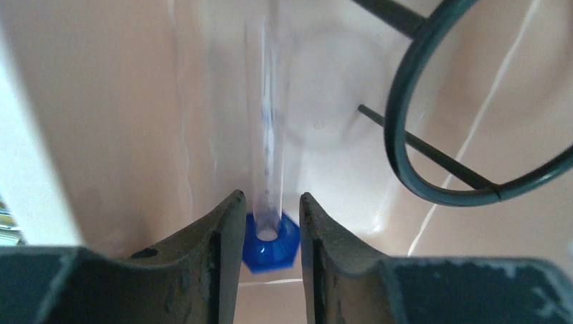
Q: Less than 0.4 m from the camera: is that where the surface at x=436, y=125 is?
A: Yes.
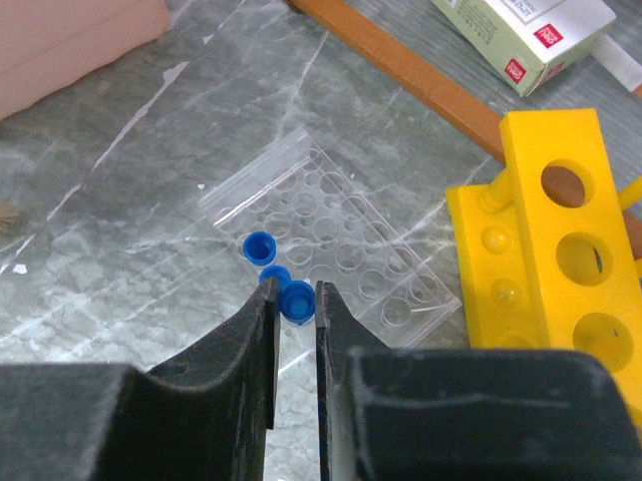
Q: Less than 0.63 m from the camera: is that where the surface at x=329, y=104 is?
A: Yes.
